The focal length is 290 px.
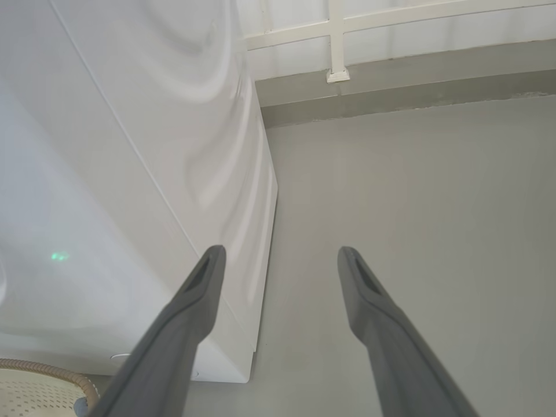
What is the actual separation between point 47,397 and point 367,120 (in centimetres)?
100.8

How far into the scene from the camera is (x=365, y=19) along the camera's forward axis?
0.902 meters

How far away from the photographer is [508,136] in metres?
0.728

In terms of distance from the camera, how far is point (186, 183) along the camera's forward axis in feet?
0.844

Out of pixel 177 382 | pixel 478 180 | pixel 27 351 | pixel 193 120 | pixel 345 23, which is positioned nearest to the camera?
pixel 177 382

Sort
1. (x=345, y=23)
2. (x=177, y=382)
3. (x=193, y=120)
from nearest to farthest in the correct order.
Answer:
(x=177, y=382) → (x=193, y=120) → (x=345, y=23)

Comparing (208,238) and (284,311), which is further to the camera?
(284,311)

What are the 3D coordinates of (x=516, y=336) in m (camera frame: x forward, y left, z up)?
(0.372, -0.331, -0.177)

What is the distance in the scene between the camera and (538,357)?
34.6 centimetres

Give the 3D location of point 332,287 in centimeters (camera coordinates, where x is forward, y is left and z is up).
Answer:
(49.7, -9.8, -14.2)

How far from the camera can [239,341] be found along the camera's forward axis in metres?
0.356

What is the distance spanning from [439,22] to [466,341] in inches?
40.28

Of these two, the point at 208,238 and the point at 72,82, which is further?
the point at 208,238

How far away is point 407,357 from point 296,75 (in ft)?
3.925

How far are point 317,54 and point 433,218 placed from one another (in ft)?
2.477

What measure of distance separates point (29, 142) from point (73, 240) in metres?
0.070

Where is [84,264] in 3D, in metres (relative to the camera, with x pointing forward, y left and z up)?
(0.192, 0.135, -0.039)

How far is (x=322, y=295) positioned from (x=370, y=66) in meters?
0.900

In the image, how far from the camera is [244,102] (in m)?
0.481

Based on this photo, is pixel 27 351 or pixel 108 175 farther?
pixel 27 351

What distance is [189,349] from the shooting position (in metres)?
0.071

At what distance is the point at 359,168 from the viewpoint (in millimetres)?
753

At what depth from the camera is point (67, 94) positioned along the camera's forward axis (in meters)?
0.144
